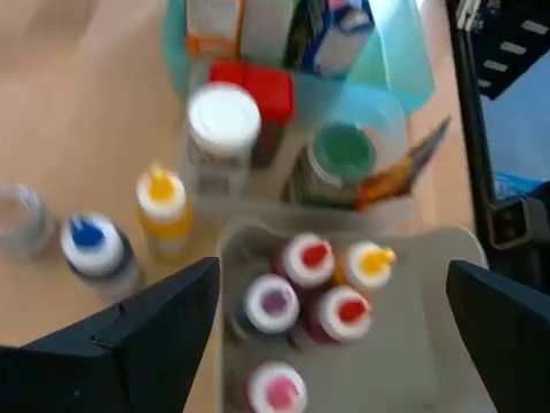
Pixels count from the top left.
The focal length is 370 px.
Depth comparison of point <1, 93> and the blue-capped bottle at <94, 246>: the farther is point <1, 93>.
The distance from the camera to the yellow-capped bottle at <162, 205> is 8.6 inches.
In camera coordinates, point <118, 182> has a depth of 12.6 inches.
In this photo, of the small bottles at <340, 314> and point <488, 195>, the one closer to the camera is the small bottles at <340, 314>.
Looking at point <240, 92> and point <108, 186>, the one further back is point <108, 186>.
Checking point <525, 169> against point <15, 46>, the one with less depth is point <15, 46>.
